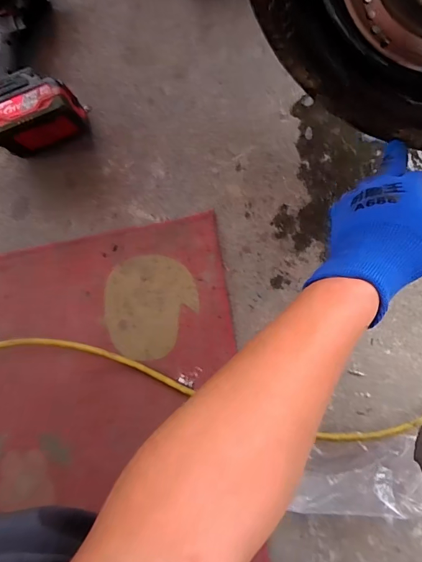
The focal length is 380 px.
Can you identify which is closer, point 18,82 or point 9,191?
point 18,82

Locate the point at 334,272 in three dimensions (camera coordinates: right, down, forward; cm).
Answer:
(9.1, -0.7, 27.9)

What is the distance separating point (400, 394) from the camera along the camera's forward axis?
47.4 cm

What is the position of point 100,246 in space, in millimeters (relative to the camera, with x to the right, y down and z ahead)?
(-153, -48, 517)

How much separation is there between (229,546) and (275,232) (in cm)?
37.2

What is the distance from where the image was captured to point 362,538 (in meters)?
0.463

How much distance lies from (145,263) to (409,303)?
13.63 inches

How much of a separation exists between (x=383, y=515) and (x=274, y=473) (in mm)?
348

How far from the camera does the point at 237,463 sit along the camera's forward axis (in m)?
0.206

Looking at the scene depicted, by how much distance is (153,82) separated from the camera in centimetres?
50.8

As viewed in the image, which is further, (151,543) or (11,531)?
(11,531)

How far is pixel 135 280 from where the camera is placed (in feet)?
1.702

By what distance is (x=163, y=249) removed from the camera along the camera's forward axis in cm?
51.3

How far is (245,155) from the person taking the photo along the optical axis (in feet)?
1.643

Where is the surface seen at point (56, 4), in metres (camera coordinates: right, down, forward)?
(-0.214, -0.384, 0.509)

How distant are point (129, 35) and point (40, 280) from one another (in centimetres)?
36.4

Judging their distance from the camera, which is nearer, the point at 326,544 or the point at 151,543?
the point at 151,543

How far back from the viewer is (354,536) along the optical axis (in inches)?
18.32

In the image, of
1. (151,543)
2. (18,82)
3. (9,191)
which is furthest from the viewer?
(9,191)

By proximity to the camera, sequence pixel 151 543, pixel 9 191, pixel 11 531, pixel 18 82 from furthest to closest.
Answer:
pixel 9 191 > pixel 18 82 > pixel 11 531 > pixel 151 543

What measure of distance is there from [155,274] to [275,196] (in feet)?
0.638

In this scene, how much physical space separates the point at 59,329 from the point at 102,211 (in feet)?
0.606

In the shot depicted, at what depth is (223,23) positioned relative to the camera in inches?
19.69
